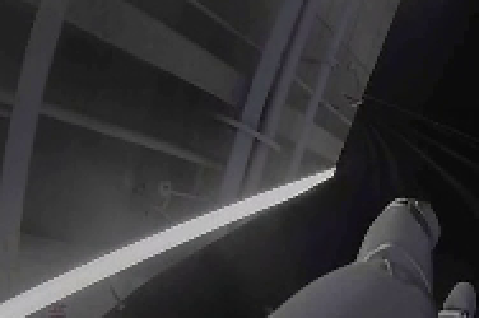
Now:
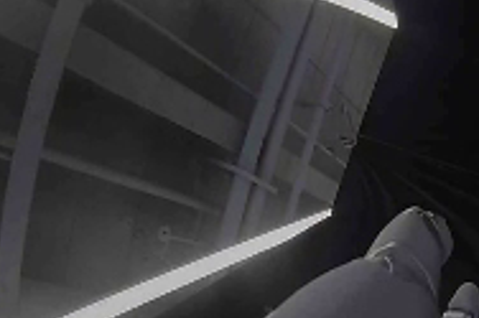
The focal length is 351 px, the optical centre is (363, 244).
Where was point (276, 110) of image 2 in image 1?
[281, 65]
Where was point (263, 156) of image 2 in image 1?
[266, 112]
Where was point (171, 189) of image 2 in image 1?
[173, 143]
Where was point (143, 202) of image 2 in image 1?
[145, 156]
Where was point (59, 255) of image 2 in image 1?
[60, 211]
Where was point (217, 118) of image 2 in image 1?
[221, 71]
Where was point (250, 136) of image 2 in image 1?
[254, 90]
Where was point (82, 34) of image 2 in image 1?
out of view
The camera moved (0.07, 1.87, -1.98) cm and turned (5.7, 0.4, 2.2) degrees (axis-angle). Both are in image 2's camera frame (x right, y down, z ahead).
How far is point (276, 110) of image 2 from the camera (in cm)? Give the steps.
In image 1: (281, 65)
Lens distortion: too large to triangulate
Depth by eye: about 241.7 cm
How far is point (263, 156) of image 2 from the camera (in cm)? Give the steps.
In image 1: (266, 112)
Lens distortion: too large to triangulate
Depth by eye: about 239.9 cm
